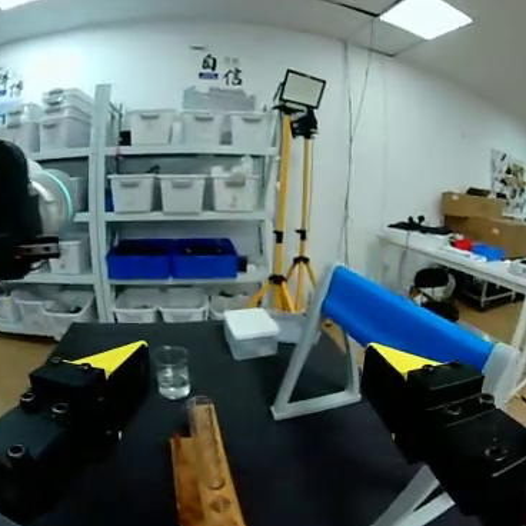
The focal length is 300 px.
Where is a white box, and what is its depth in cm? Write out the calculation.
Position in the image: (182, 189)
Edge pixels: (182, 175), (182, 212)
Size in pixels = 212 - 175 = 37 px
Actual size ≈ 22.4 cm
Distance = focal length × actual size / size in pixels = 300 × 22.4 / 37 = 181.6 cm
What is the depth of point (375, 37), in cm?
223.7
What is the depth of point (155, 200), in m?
1.84
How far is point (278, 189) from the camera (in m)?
1.90
